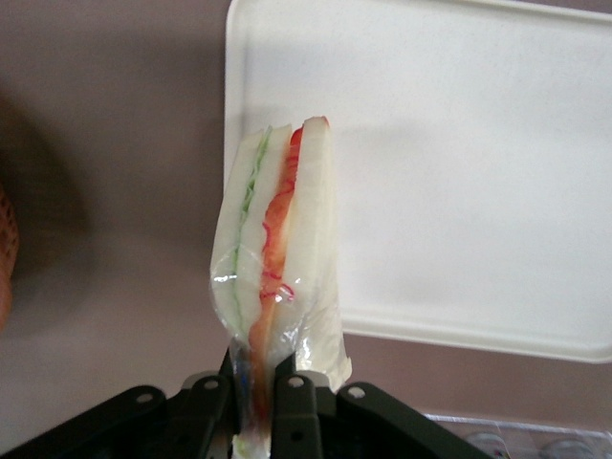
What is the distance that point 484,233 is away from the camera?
0.298 metres

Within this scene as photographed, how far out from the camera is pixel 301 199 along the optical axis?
0.149m

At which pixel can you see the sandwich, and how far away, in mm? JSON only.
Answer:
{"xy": [281, 250], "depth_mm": 138}

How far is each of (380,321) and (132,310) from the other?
239 mm

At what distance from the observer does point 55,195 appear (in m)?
0.301

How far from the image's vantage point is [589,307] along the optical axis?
330mm

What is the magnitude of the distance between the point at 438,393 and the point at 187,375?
273 millimetres

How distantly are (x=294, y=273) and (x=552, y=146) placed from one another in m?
0.232

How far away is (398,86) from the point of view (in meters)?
0.246

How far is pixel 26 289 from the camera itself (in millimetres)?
352

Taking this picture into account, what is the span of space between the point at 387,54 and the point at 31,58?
9.42 inches

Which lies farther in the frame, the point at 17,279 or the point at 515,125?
the point at 17,279

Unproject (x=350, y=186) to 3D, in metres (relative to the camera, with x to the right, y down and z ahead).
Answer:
(0.032, -0.036, 0.283)

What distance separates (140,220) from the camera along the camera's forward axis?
0.310m

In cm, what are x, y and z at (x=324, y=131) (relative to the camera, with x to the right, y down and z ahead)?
(0.7, -4.7, 17.0)

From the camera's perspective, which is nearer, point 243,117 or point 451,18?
point 451,18

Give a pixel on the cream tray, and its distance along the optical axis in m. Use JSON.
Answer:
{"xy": [459, 190], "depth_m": 0.280}

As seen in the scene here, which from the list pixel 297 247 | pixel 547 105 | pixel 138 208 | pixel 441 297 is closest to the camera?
pixel 297 247

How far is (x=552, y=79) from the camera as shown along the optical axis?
0.240 metres
